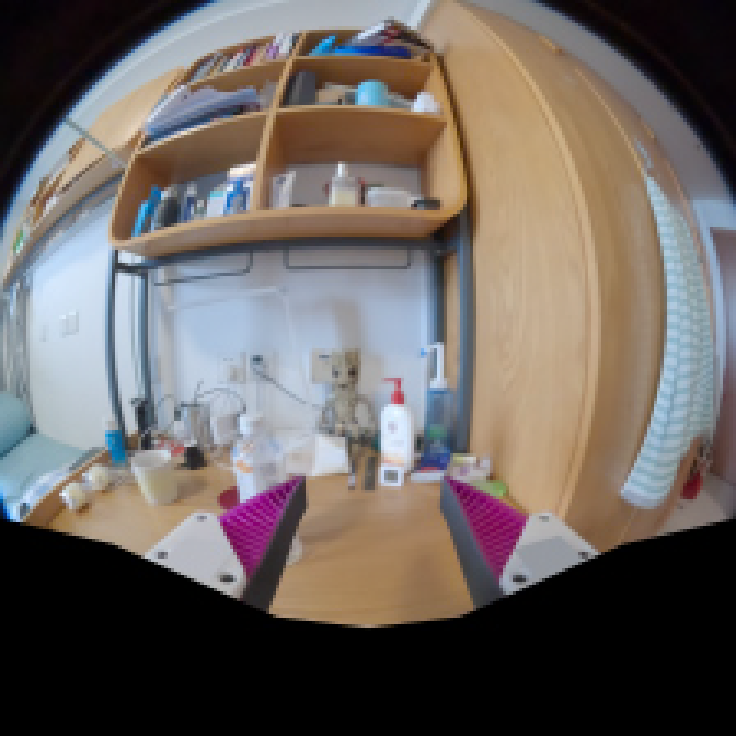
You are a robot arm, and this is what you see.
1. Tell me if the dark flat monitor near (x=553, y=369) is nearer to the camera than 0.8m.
Can't see any dark flat monitor
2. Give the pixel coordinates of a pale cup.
(x=159, y=481)
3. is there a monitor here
Nope
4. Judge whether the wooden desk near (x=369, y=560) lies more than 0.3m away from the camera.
Yep
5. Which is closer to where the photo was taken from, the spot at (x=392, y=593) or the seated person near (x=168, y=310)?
Not visible
